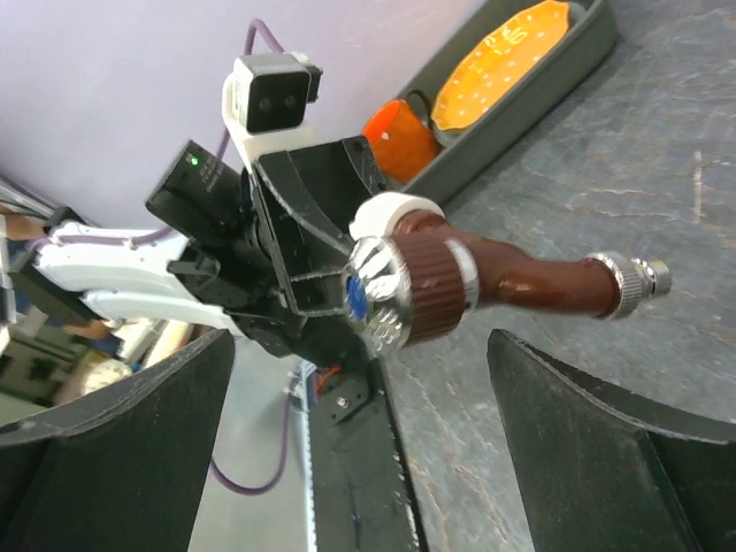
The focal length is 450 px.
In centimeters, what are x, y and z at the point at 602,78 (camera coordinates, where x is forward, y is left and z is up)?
(45.7, -24.2, 20.4)

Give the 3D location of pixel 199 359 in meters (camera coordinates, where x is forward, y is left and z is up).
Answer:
(0.120, 0.045, -0.022)

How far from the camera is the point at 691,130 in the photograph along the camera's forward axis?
1.146ft

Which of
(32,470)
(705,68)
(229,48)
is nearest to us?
(32,470)

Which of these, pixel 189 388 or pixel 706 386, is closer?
pixel 189 388

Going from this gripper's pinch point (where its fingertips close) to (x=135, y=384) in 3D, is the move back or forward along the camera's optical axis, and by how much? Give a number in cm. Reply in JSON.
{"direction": "back", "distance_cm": 5.2}

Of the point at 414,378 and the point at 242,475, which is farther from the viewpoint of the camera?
the point at 242,475

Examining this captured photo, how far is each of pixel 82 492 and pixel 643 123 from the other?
459 millimetres

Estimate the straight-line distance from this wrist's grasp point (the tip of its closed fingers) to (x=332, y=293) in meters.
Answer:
0.122

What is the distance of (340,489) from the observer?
0.429 m

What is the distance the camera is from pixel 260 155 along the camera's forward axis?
278 mm

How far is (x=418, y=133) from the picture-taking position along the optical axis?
60.2 centimetres

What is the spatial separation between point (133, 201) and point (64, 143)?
12.3 cm

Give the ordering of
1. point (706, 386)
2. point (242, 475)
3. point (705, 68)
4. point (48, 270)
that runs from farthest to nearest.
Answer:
point (242, 475), point (48, 270), point (705, 68), point (706, 386)

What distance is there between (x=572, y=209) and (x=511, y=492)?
9.53 inches

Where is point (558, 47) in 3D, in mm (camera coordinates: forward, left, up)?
(432, -187, 222)

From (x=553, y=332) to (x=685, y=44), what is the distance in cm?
29.1

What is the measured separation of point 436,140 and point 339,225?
38.0cm

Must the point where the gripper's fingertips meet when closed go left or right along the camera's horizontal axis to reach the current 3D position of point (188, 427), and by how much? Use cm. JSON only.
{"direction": "left", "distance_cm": 4.3}

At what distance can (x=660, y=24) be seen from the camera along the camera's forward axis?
1.421 ft

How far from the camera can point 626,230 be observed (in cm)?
34.8

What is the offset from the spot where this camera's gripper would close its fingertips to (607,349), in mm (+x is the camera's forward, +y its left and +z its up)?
(162, -170, -29)

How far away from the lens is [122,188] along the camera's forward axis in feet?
2.347

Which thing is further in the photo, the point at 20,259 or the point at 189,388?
the point at 20,259

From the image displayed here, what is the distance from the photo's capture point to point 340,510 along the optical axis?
1.362 ft

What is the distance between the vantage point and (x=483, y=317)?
41.2cm

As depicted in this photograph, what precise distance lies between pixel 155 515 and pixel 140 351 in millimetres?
1398
